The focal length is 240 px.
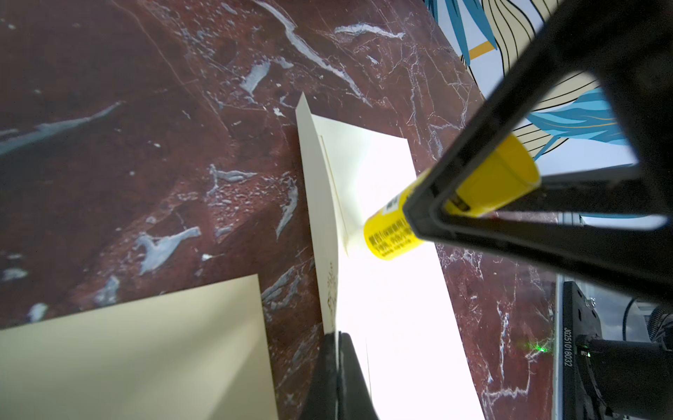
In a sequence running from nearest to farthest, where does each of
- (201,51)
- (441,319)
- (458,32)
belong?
(201,51) → (441,319) → (458,32)

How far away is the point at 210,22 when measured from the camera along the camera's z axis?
14.9 cm

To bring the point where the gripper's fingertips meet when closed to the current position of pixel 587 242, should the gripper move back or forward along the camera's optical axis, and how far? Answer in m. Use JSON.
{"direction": "back", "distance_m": 0.037}

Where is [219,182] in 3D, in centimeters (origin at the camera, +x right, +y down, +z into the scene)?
(-6.0, -1.3, 12.3)

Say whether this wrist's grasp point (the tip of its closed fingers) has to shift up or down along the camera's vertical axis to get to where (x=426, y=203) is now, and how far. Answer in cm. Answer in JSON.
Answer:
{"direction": "up", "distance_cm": 5.3}

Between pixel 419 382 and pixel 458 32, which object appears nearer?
pixel 419 382

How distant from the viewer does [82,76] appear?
10.5 cm

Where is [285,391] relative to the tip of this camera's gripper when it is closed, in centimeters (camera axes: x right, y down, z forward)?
(-2.3, 2.9, 1.4)

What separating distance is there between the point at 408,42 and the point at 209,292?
0.332 meters

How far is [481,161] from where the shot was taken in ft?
0.210

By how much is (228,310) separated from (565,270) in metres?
0.121

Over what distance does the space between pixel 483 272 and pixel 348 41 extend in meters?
0.245

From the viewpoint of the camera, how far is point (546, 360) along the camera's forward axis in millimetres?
241

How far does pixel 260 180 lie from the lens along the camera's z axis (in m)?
0.135

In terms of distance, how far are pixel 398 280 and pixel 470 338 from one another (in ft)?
0.279

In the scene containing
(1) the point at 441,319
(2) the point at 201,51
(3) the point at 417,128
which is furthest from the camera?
(3) the point at 417,128

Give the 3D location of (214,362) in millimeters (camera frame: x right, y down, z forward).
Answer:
(-51, 60, 98)

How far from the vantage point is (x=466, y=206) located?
0.265 feet

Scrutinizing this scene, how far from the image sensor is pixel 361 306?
142 millimetres

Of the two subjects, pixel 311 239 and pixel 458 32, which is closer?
pixel 311 239

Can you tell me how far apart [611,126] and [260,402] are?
58.2 cm

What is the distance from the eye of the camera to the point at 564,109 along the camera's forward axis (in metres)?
0.396

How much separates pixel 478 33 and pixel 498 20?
1.15 inches

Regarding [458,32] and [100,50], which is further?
[458,32]

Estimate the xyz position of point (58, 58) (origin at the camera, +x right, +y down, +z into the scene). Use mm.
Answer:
(-121, -62, 102)

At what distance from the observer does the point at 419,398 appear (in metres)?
0.145

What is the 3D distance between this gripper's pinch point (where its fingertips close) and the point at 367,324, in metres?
0.051
